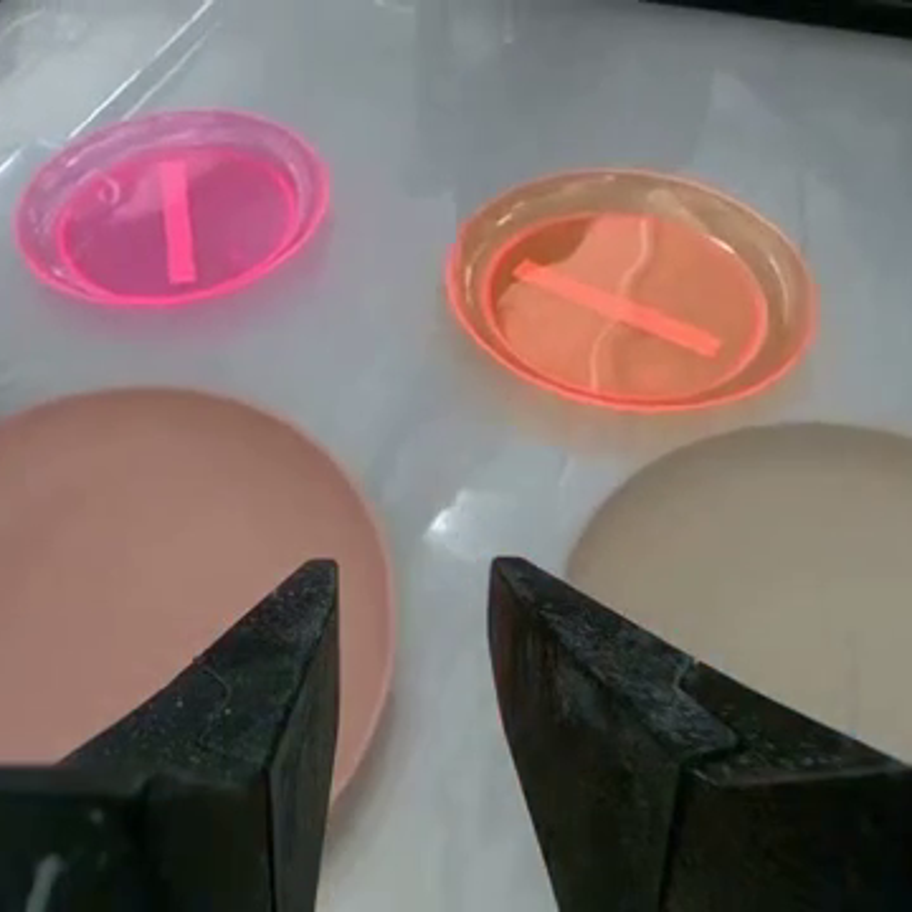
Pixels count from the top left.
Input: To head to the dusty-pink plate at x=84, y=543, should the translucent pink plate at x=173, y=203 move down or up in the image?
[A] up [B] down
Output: B
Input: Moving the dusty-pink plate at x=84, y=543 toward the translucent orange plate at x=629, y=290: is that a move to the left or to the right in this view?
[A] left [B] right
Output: B
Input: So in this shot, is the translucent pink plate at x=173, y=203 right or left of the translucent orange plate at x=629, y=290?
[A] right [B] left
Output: B
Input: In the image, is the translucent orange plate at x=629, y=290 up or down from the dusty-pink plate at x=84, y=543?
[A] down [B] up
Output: B
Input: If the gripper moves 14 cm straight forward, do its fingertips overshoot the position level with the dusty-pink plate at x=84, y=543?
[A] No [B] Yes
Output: A
